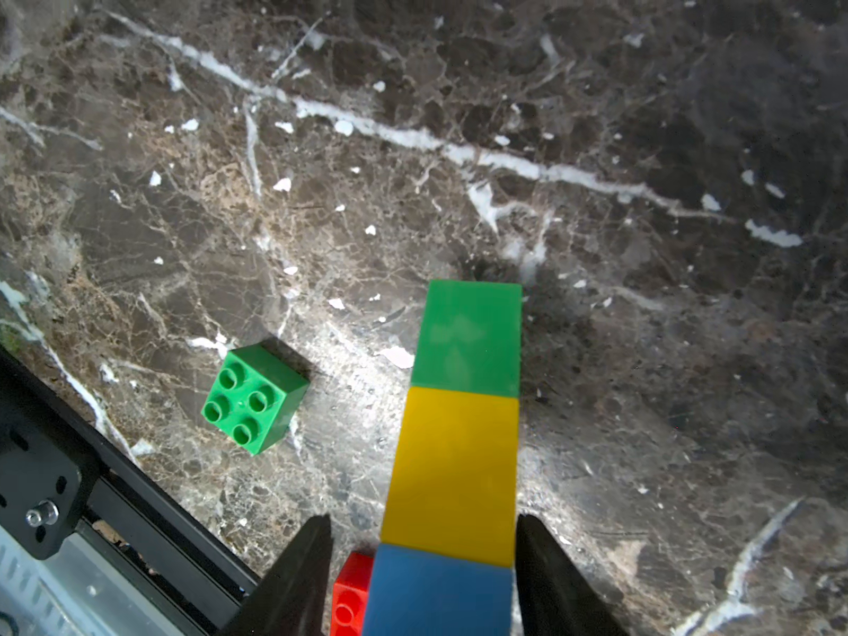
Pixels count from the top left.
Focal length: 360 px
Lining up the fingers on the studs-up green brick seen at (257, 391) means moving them 6.8 centimetres to the left and 0.0 centimetres up.
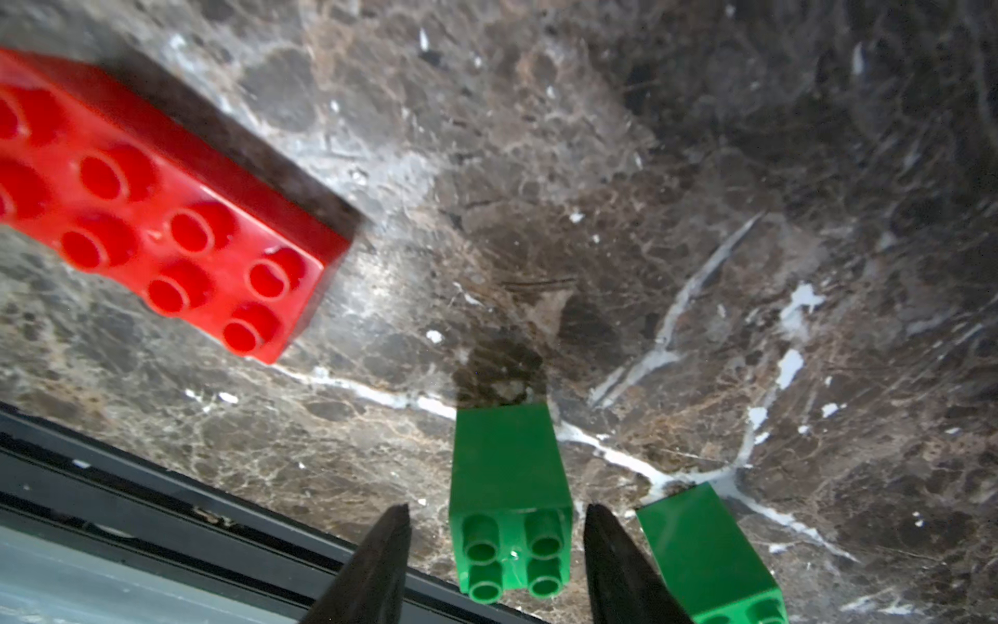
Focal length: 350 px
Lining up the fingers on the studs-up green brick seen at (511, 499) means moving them 0.4 centimetres to the right and 1.1 centimetres up.
